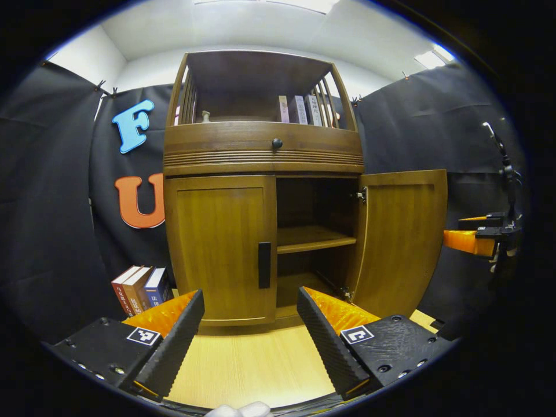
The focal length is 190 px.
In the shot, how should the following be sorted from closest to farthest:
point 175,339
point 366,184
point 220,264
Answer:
point 175,339, point 220,264, point 366,184

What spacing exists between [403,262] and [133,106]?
1.346 m

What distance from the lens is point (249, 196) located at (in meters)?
0.425

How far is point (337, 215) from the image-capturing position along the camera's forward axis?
641 millimetres

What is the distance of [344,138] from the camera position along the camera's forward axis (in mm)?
481

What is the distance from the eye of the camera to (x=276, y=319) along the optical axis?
1.793 feet

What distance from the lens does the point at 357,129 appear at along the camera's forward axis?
0.492 metres

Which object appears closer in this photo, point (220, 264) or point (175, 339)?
point (175, 339)

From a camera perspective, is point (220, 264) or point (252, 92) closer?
point (220, 264)

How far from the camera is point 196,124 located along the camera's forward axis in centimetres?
38.0

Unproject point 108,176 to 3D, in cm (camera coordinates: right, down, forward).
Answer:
(-80.8, -18.6, 60.0)

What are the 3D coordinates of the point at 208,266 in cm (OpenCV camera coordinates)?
(-16.7, 16.4, 41.2)

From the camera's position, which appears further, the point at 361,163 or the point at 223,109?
the point at 223,109

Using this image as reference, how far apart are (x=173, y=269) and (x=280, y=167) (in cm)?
39.1

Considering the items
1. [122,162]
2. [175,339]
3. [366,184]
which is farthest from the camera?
[122,162]

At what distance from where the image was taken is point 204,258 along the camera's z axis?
0.406m

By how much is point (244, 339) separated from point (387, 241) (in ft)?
1.791

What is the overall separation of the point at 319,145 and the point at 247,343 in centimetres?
70.8

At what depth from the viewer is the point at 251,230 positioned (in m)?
0.432

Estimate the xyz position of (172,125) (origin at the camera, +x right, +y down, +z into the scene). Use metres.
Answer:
(-0.262, -0.248, 0.377)

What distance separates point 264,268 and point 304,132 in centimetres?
40.7

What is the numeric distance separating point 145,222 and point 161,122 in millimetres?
585

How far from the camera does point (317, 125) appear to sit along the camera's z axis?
46.3cm
